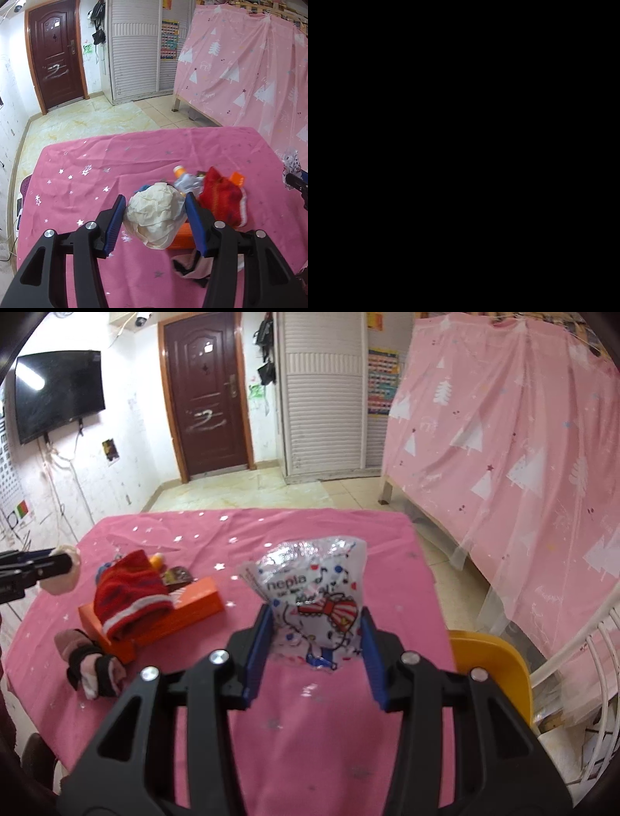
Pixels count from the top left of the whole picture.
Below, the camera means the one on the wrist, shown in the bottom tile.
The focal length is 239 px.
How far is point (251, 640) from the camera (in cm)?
8.6
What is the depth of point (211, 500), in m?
2.023
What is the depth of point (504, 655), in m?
0.246
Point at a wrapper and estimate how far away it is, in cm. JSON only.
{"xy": [313, 606], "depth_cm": 10.7}
